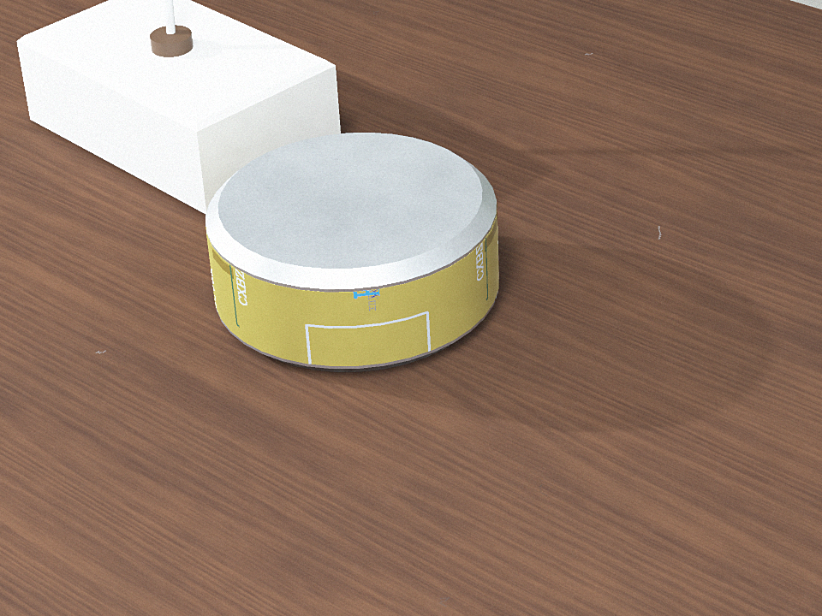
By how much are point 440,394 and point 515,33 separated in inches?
8.85

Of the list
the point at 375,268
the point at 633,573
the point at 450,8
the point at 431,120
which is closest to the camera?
the point at 633,573

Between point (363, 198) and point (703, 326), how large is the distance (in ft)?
0.345

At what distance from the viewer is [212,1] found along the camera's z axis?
2.594 ft

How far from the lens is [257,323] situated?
57.9cm

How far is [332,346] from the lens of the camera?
57.2 cm

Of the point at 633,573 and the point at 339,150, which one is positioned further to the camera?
the point at 339,150

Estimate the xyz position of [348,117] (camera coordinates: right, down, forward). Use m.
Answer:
(-0.021, -0.066, 0.707)

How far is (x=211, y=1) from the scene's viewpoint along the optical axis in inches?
31.14

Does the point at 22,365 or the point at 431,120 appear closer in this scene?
the point at 22,365

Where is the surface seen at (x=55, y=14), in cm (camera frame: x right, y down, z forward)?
(-13.7, -11.3, 78.7)

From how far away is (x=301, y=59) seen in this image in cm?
67.0

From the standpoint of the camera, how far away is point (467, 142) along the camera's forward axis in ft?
2.260

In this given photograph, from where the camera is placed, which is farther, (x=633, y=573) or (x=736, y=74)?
(x=736, y=74)

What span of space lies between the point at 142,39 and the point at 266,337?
15.5 cm

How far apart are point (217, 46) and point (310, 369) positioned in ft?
0.485

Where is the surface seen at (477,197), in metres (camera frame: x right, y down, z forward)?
(0.019, -0.032, 0.590)

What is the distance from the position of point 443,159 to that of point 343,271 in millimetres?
65

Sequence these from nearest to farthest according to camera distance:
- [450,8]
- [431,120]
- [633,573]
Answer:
[633,573]
[431,120]
[450,8]

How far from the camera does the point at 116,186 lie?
2.216ft

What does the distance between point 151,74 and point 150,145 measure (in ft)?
0.079

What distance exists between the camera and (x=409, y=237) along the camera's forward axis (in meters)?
0.574

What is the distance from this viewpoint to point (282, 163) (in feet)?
2.008
